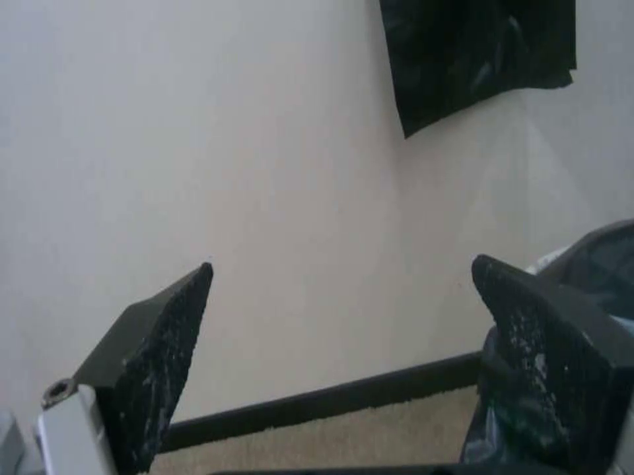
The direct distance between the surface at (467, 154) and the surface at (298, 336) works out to 397mm.
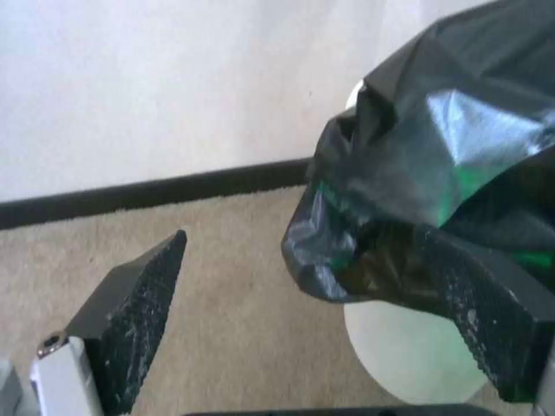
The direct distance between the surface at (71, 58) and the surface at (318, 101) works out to 428mm.
